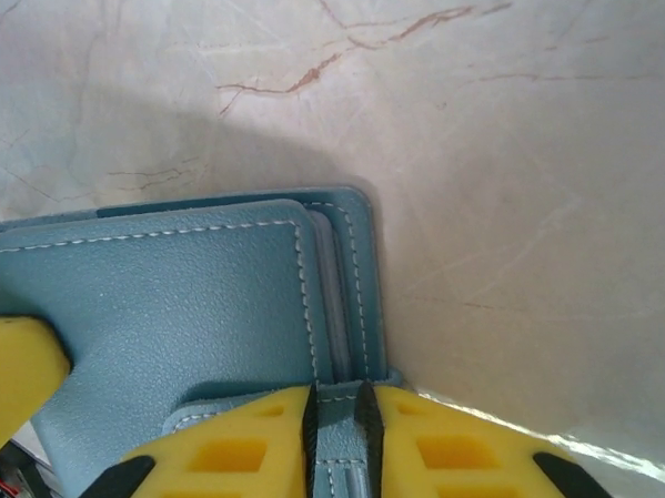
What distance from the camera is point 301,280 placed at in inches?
3.24

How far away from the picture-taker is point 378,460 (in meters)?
0.072

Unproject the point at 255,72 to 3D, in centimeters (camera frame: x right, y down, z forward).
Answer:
(-1.5, -3.4, 8.3)

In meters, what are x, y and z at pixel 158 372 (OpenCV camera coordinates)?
(-0.037, 0.026, 0.094)

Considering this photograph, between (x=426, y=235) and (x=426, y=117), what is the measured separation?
21 mm

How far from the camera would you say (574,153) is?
0.200 ft

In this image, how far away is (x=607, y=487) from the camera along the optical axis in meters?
0.081

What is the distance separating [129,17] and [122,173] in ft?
0.136

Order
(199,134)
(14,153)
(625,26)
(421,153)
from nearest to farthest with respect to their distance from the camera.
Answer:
(625,26)
(421,153)
(199,134)
(14,153)

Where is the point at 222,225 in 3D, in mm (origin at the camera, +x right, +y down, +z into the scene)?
(-20, -4, 80)

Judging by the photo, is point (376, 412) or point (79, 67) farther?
point (79, 67)

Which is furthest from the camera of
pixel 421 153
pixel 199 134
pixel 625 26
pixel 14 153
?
pixel 14 153

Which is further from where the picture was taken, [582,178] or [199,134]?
[199,134]

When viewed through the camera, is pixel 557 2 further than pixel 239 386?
No

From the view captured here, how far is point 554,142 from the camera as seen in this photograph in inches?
2.43

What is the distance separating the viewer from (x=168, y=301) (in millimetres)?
87

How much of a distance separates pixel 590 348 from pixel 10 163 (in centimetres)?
18.2

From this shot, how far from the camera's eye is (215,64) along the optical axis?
0.286 feet

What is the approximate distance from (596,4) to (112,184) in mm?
120

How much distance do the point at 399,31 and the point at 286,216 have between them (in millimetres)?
35

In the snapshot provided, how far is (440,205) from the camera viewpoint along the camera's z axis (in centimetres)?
7.5

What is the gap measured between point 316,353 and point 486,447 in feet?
0.116

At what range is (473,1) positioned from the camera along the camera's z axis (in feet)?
0.196
